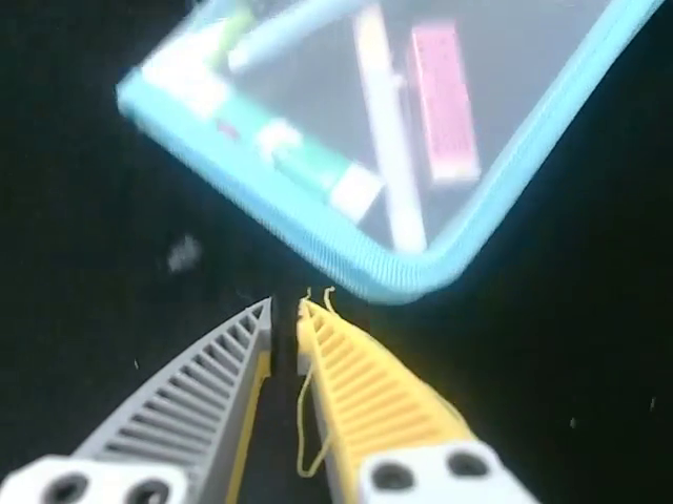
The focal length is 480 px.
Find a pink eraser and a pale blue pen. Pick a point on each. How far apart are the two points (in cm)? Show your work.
Pink eraser: at (435, 62), depth ≈ 18.0 cm
Pale blue pen: at (298, 25), depth ≈ 18.5 cm
Offset in the image plane ≈ 5.4 cm
Depth offset = 18.5 - 18.0 = 0.5 cm
Total distance = sqrt(offset in the image plane^2 + depth offset^2) = sqrt(5.4^2 + 0.5^2) = 5.4 cm
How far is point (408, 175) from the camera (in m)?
0.164
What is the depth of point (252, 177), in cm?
15.7
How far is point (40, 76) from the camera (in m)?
0.190
